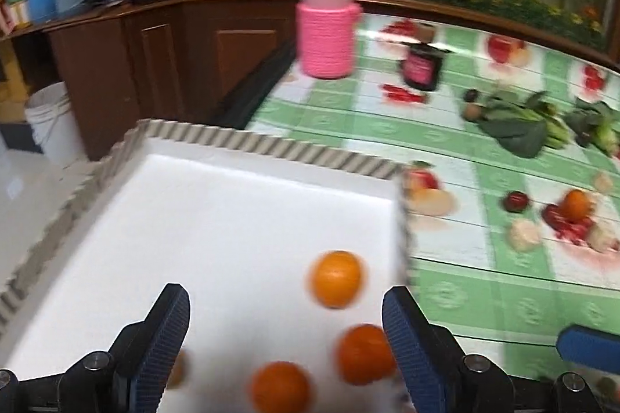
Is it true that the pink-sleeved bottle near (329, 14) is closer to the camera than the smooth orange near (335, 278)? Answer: no
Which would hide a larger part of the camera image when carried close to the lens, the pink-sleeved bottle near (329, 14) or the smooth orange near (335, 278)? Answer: the pink-sleeved bottle
